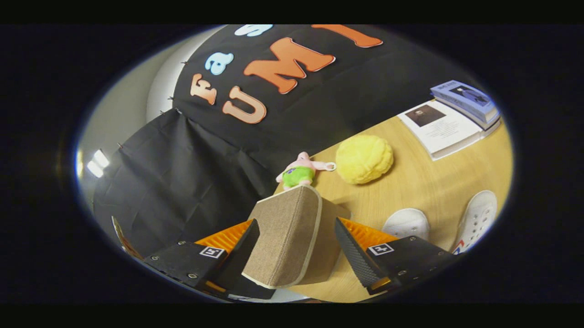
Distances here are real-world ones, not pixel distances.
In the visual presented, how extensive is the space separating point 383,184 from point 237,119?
88.4 cm

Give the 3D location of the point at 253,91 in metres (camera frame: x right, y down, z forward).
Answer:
(-0.225, -0.476, 0.664)

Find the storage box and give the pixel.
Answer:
(331, 241)

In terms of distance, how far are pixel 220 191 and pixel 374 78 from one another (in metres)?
1.147

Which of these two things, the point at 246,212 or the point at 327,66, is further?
the point at 246,212

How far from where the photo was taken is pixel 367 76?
0.448 metres

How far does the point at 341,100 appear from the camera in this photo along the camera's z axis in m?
0.590

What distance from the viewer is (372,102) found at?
53.6 cm

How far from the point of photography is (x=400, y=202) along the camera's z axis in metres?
0.241

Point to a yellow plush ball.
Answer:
(364, 159)

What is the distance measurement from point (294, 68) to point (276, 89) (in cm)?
15.8

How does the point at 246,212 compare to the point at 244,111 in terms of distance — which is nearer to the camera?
the point at 244,111

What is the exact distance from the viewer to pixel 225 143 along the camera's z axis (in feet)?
3.324

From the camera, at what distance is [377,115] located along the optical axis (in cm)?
57.9

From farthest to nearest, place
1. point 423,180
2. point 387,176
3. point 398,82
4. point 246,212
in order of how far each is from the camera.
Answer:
1. point 246,212
2. point 398,82
3. point 387,176
4. point 423,180

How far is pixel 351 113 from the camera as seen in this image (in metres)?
0.623

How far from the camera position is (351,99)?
0.564 metres

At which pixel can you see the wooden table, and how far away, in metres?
(424, 182), 0.221 metres

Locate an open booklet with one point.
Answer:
(440, 127)

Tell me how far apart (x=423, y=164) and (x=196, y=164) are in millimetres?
1131

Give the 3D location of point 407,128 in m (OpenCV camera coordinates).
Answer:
(0.352, -0.153, 0.363)
